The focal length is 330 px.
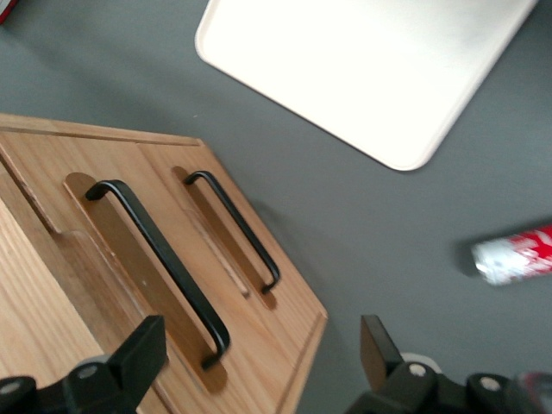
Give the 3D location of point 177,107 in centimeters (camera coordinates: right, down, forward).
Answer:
(-16.7, -16.3, 53.8)

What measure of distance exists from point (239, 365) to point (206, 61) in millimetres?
430

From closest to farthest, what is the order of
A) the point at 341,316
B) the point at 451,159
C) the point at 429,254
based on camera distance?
the point at 451,159 < the point at 429,254 < the point at 341,316

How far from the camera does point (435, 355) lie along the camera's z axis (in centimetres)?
48.5

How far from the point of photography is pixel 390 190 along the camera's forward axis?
18.36 inches

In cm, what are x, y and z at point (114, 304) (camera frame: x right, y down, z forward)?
(-11.3, 6.7, 22.5)

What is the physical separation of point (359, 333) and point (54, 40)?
716mm

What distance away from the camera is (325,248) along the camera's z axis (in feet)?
1.674

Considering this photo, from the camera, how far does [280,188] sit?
0.515m

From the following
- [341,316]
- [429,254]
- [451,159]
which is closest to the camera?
[451,159]

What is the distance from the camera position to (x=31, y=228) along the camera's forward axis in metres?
0.208

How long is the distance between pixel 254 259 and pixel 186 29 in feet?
1.203

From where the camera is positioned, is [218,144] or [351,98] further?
[218,144]

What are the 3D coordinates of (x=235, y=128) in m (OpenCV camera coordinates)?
(-0.070, -0.122, 0.517)

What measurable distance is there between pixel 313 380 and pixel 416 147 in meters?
0.408

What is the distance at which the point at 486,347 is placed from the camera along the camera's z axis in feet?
1.512

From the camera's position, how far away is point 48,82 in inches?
23.53

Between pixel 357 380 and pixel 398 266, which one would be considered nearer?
pixel 398 266

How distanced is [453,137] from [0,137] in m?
0.468

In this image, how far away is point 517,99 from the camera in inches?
15.85

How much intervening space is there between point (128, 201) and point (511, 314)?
1.612 ft

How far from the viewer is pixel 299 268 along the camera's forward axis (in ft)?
1.738

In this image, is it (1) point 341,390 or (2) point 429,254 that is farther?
(1) point 341,390
